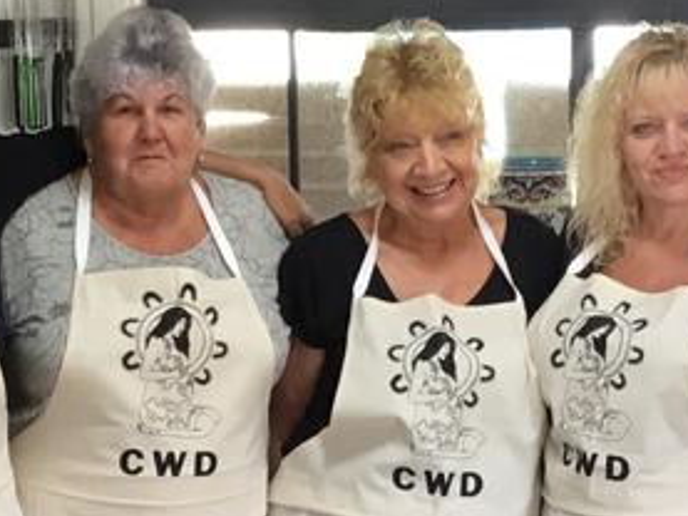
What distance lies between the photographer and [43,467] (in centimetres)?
165

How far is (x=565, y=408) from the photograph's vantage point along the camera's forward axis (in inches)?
66.4

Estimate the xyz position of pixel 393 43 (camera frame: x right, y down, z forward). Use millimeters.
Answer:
(55, -247, 1758)

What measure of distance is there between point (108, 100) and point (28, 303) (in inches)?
9.6

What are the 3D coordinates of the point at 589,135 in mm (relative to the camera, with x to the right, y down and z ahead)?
(276, -138, 1743)

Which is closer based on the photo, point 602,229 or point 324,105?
point 602,229

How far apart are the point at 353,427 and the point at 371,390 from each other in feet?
0.16

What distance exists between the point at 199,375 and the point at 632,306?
0.48m

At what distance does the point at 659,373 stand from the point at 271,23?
904mm

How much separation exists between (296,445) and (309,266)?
21 centimetres

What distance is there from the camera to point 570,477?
5.51 feet

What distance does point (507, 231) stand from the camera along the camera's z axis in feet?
5.90

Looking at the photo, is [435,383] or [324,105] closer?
[435,383]

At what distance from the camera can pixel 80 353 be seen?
1.62 metres

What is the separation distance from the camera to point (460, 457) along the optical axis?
169 centimetres

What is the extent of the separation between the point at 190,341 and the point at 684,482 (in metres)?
0.55

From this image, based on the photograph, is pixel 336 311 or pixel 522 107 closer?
pixel 336 311

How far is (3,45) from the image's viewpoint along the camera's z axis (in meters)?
1.98

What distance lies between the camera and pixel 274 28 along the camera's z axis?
7.41 feet

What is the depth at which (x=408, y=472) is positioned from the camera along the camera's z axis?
1.69m

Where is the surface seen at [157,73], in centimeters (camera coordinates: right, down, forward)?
(-21, -21, 166)
